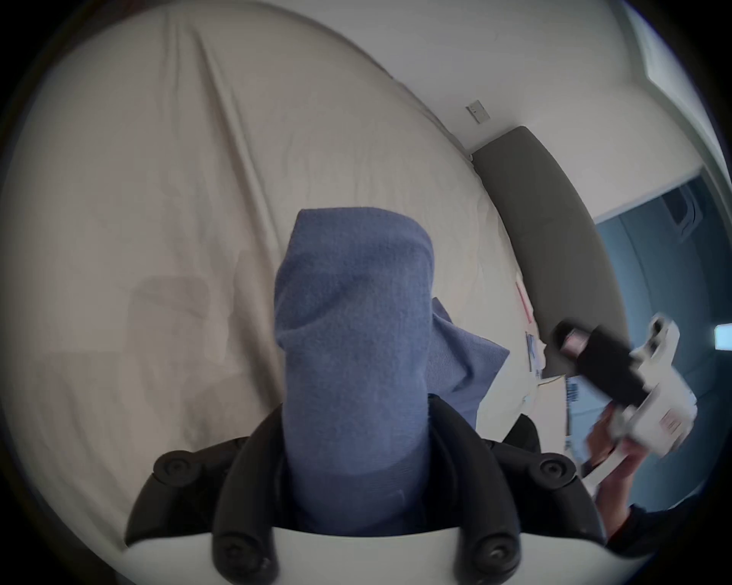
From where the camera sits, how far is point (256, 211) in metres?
0.132

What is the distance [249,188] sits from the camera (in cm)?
13.2

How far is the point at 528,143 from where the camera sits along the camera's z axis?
890 mm

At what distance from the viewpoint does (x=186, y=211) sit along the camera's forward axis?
0.098 metres

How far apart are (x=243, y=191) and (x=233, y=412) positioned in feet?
0.468

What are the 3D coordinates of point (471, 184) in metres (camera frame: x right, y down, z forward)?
(0.409, -0.428, 0.719)

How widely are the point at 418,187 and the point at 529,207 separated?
1042mm

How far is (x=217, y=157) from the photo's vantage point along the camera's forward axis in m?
0.116

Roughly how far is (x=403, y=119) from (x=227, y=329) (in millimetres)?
621

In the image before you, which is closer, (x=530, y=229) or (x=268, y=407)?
(x=268, y=407)

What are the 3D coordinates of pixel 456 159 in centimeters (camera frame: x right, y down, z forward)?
(37.9, -56.6, 74.7)

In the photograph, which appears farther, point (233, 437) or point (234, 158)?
point (234, 158)

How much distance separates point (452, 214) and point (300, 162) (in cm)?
33.6

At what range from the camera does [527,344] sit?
2.019 feet

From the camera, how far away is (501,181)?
1.055 meters

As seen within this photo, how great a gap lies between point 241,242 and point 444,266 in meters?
0.262

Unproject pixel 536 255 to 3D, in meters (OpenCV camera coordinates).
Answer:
(0.862, -0.193, 0.874)

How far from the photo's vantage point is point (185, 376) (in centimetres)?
7.9

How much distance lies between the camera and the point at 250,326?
111 mm

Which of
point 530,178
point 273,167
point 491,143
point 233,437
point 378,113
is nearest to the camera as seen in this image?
point 233,437

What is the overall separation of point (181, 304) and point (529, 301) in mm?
1196

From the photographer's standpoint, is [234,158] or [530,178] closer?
[234,158]

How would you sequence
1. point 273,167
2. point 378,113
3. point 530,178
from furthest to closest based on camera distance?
point 530,178, point 378,113, point 273,167
